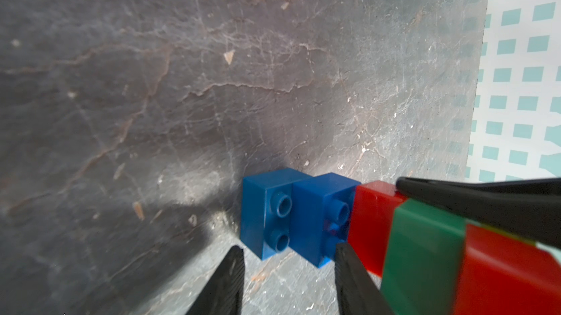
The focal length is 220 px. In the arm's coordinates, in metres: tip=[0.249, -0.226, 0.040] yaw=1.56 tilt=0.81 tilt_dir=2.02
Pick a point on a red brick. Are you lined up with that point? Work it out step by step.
Red brick: at (373, 225)
Going straight down, the gripper lands at: (270, 246)
Offset right in the image: about 0.028 m
Offset up in the image: about 0.012 m
Image right, in the arm's axes = (cos(yaw), sin(yaw)) = (cos(1.56), sin(1.56)) = (0.011, 1.000)
Image up, in the arm's axes = (-sin(yaw), cos(yaw)) = (-1.000, 0.011)
Move = offset right * image right + offset up * image up = 0.028 * (0.011, 1.000) + 0.012 * (-1.000, 0.011) = (-0.012, 0.028) m
Target = tip + move = (0.249, -0.226) + (-0.012, 0.028) = (0.237, -0.198) m
Distance to move = sqrt((-0.012)^2 + 0.028^2) = 0.030 m
Lined up (within 0.02 m)? 0.030 >= 0.02, so no
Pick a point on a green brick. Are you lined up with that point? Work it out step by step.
Green brick: at (421, 249)
Going straight down, the gripper lands at: (270, 246)
Offset right in the image: about 0.020 m
Offset up in the image: about 0.015 m
Image right, in the arm's axes = (cos(yaw), sin(yaw)) = (cos(1.56), sin(1.56)) = (0.011, 1.000)
Image up, in the arm's axes = (-sin(yaw), cos(yaw)) = (-1.000, 0.011)
Move = offset right * image right + offset up * image up = 0.020 * (0.011, 1.000) + 0.015 * (-1.000, 0.011) = (-0.015, 0.020) m
Target = tip + move = (0.249, -0.226) + (-0.015, 0.020) = (0.234, -0.206) m
Distance to move = sqrt((-0.015)^2 + 0.020^2) = 0.025 m
Lined up (within 0.02 m)? 0.025 >= 0.02, so no
